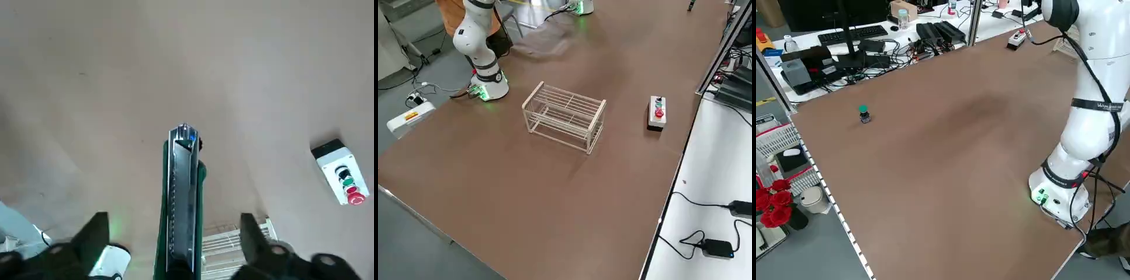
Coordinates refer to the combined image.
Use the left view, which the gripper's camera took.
Prompt: Vertically, in the tool's frame, how far is it from the tool tip's line to the knife located at (182, 199)? Answer in a sentence.
Response: In tool coordinates, the vertical delta from the gripper's pointing axis to the knife located at (182, 199) is 0.3 inches up.

Prompt: Compute the distance along the gripper's forward axis from the finger tips to the knife located at (182, 199). Answer in a sentence.
Response: Depth-wise, along the approach, the knife located at (182, 199) lies in front of the fingers by 0.6 inches.

